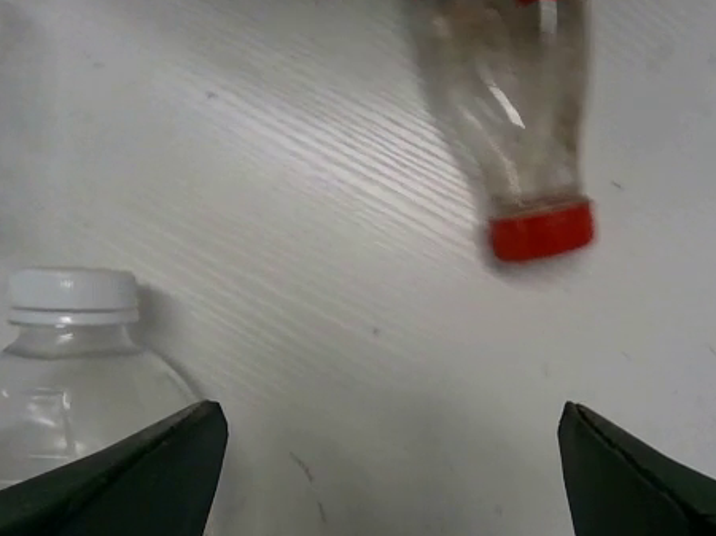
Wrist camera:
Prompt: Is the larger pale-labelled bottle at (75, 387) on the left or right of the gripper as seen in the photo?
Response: left

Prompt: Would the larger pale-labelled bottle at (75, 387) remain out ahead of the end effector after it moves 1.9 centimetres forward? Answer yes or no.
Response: yes

